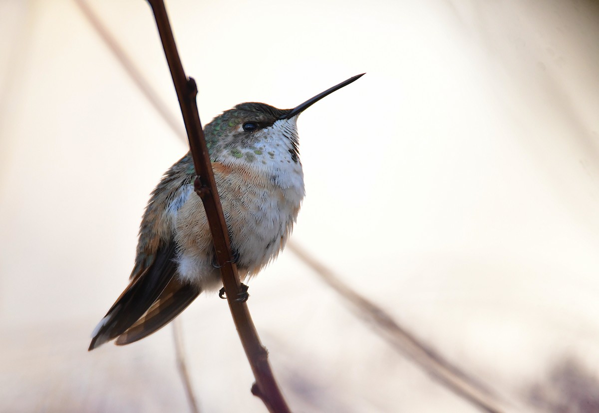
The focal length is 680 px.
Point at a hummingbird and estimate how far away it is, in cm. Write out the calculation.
Pixel: (186, 229)
Opposite edges: (90, 349), (356, 75)
Size in the image = √((356 - 90)² + (349 - 75)²) = 382 px
True size ≈ 7.3 cm
Depth = focal length × true size / size in the image = 680 × 7.3 / 382 = 13.0 cm
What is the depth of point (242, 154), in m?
0.13
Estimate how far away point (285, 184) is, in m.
0.13
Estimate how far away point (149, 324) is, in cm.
13.1
